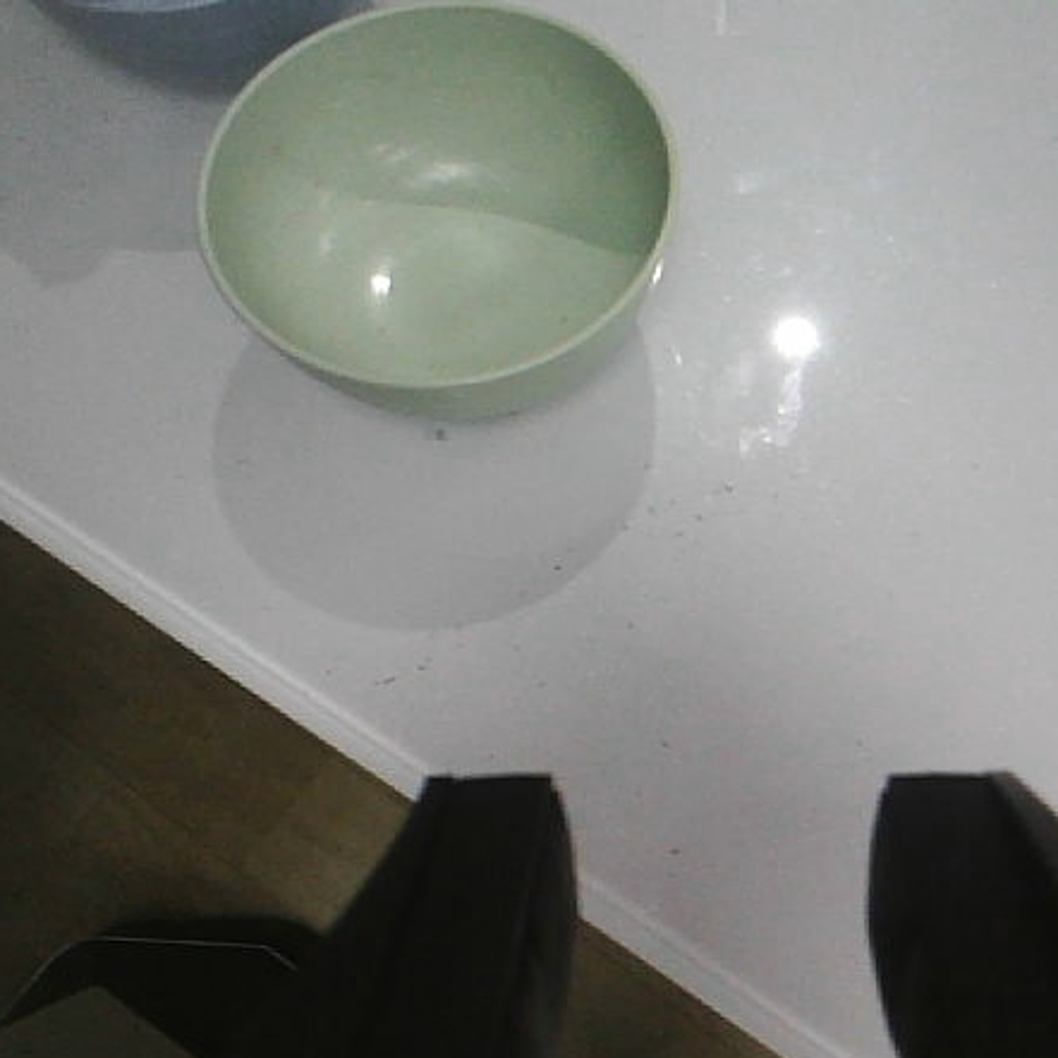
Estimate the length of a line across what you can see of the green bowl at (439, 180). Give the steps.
Physical size ≈ 13.0 cm
Edge pixels: (202, 210), (669, 210)
Apparent size = 669 - 202 = 467 px
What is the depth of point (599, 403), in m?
0.371
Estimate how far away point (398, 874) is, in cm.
9.6
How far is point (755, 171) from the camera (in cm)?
40.6
